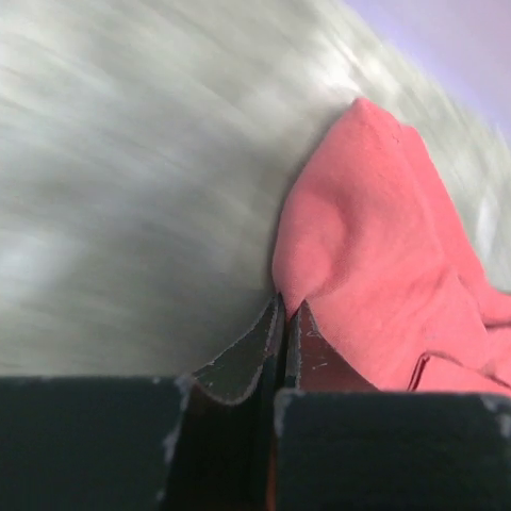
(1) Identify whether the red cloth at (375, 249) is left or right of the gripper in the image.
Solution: right
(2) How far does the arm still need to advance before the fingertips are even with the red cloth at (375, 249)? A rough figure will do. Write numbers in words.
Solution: one inch
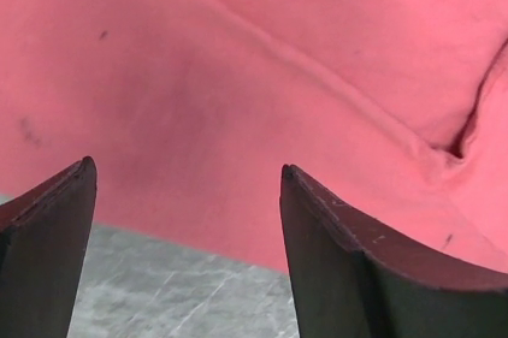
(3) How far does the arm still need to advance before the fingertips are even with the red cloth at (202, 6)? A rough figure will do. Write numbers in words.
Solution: four inches
